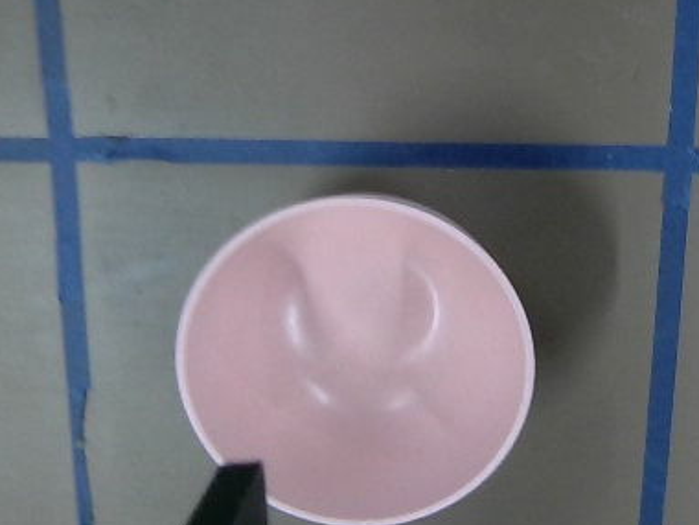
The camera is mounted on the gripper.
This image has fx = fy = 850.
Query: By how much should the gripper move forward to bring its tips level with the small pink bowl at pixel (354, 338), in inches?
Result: Roughly 6.8in.
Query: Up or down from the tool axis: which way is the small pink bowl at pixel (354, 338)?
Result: Down.
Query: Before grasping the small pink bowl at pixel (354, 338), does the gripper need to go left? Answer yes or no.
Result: Yes.
